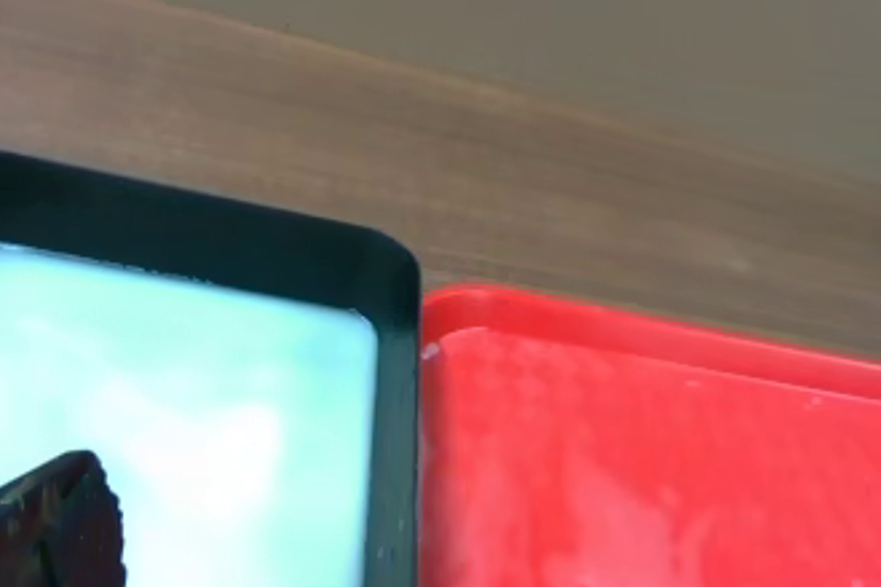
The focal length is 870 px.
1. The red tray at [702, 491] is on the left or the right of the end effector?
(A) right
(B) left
(A)
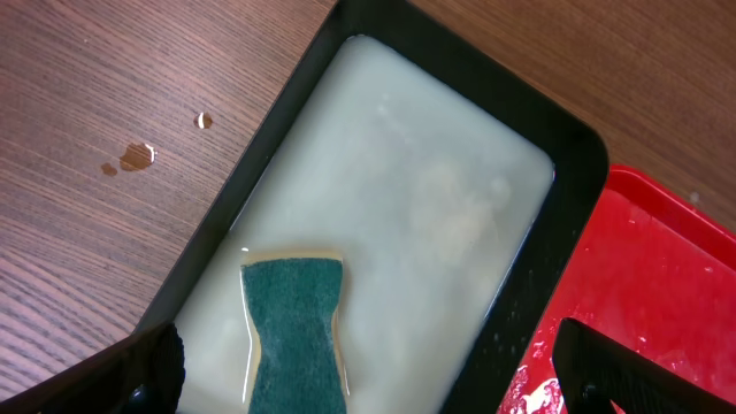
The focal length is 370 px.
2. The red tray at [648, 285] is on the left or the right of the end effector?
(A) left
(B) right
(B)
